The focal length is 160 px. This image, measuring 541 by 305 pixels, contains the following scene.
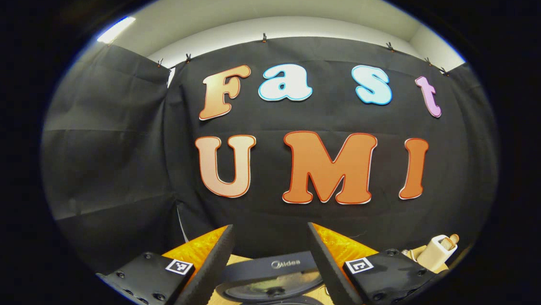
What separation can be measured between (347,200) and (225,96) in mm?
741

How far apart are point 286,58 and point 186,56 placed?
720mm

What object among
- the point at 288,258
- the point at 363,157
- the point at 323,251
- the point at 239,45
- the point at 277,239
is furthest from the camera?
the point at 239,45

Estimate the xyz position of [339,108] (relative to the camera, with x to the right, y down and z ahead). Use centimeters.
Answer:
(27.1, -20.0, 53.9)

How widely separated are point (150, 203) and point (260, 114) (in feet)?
2.448

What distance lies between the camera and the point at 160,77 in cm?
70.3

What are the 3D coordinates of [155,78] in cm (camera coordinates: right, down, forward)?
(-72.4, -54.6, 66.1)

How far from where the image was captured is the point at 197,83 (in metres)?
0.723

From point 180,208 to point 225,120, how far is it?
0.661 meters

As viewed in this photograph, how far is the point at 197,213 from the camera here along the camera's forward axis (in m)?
0.795

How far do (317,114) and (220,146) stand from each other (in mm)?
435

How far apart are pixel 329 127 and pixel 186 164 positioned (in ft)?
2.466

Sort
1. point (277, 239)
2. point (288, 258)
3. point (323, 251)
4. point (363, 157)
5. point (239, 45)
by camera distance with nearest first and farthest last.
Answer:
point (323, 251) < point (288, 258) < point (363, 157) < point (277, 239) < point (239, 45)

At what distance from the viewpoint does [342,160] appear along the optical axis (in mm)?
520

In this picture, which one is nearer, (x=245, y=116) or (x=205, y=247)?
(x=205, y=247)

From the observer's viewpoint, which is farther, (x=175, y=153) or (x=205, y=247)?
(x=175, y=153)

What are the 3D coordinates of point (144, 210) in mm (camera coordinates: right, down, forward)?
(-637, 317, 524)

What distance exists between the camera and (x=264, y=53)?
645mm

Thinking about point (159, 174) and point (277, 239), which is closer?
point (277, 239)

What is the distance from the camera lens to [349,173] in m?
0.515

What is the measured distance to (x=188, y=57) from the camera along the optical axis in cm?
76.5

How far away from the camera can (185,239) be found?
76.0 cm

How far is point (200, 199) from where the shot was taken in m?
0.761
